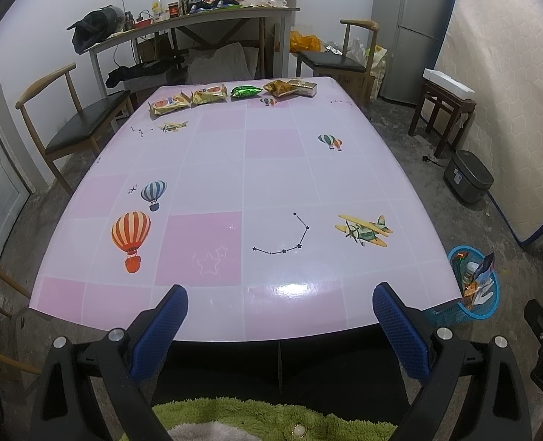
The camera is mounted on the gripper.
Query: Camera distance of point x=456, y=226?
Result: 86.8 cm
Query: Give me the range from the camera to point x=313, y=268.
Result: 23.0 cm
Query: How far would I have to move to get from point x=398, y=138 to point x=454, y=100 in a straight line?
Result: 49.7 cm
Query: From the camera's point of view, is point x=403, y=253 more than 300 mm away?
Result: No
